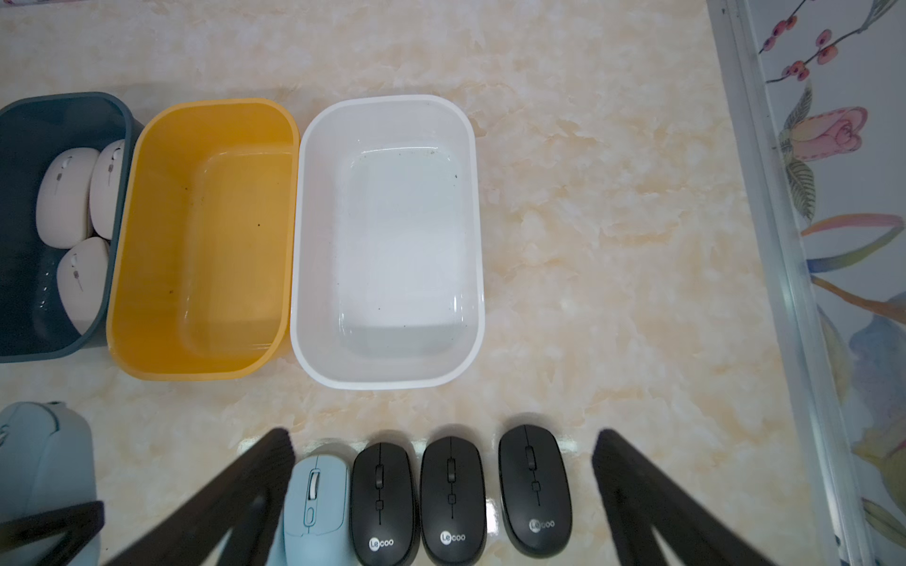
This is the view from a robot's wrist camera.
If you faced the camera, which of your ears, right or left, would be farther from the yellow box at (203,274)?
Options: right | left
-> left
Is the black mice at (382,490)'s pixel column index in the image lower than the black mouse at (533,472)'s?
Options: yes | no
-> yes
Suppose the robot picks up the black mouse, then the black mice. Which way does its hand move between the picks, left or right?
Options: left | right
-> left
